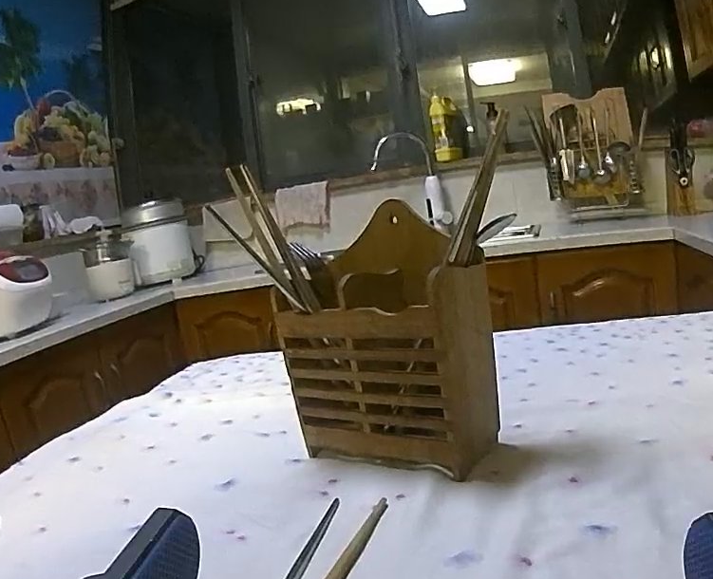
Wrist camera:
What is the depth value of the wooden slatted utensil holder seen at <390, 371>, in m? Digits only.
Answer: 0.38
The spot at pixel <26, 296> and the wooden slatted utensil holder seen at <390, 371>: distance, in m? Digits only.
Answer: 1.20
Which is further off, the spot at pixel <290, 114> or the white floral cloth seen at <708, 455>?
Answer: spot at pixel <290, 114>
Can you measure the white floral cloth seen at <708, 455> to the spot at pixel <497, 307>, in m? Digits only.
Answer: 1.13
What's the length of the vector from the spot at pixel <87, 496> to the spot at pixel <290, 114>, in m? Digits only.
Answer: 2.06
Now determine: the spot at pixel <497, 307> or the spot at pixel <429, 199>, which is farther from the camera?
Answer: spot at pixel <429, 199>
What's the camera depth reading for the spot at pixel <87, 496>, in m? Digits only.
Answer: 0.42
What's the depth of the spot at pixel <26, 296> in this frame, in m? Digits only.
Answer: 1.25
